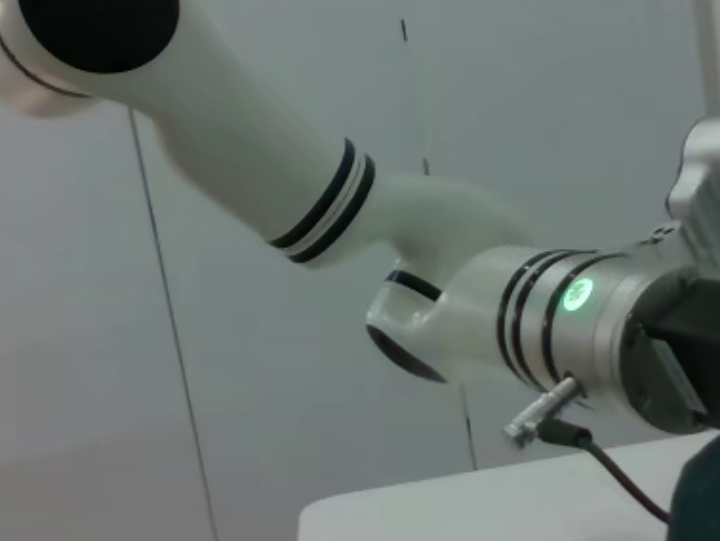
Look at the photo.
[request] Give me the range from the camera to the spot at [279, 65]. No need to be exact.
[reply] 149 cm
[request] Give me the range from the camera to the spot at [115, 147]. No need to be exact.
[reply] 153 cm
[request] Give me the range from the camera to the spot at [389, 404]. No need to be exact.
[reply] 157 cm
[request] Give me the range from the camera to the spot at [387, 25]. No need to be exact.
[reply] 147 cm
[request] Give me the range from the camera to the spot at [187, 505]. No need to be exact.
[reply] 161 cm
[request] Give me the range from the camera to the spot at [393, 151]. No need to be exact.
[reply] 149 cm
